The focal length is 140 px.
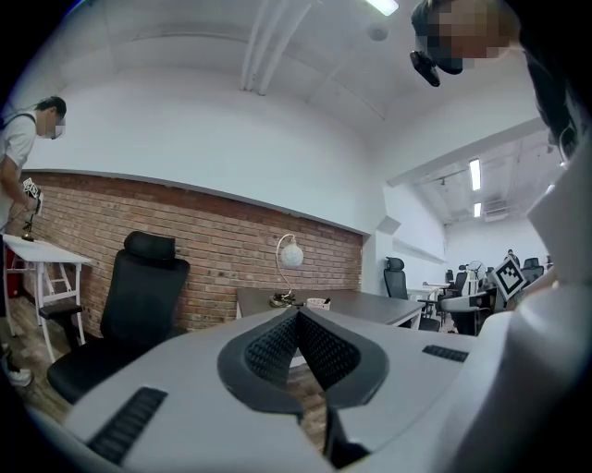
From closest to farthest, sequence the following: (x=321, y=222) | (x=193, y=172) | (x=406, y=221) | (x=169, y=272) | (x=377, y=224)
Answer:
1. (x=169, y=272)
2. (x=193, y=172)
3. (x=321, y=222)
4. (x=377, y=224)
5. (x=406, y=221)

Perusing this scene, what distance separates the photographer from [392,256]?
1640 millimetres

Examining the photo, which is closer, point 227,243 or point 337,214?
point 227,243

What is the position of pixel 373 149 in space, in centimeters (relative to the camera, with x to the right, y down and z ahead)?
(120.1, -135.9, 181.8)

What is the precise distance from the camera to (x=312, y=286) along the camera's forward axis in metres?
1.274

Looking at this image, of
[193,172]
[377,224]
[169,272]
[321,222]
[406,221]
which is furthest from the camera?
[406,221]

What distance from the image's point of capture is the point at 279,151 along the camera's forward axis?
3.898 ft

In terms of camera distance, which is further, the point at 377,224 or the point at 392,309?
the point at 377,224

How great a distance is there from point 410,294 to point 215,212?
8.096 ft

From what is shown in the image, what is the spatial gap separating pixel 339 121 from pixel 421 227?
2.863 meters

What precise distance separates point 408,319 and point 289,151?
1645 mm

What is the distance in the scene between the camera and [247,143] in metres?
1.056

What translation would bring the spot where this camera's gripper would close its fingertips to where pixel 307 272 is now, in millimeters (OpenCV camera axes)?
(96, 288, 1168)

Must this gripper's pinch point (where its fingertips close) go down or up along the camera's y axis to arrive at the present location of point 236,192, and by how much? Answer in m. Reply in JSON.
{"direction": "up", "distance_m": 0.374}

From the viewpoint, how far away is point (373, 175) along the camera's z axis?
176.1 cm

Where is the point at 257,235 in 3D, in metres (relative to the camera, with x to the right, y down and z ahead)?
(-0.319, -0.005, 1.121)

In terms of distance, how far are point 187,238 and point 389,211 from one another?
80.55 inches

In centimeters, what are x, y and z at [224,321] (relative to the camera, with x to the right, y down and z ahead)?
(-54.6, 64.9, 89.2)

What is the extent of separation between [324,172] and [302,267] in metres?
1.006

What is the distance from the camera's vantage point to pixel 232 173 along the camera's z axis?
96.8 cm

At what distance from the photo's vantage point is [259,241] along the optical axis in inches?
44.04

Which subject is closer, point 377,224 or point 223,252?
point 223,252

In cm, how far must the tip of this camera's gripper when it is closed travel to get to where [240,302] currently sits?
68.5

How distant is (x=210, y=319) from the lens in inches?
33.42

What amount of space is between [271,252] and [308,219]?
1.637ft

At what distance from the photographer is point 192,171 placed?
833 mm

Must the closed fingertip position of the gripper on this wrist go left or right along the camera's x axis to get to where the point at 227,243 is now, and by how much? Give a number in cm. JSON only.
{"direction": "left", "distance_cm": 53.8}
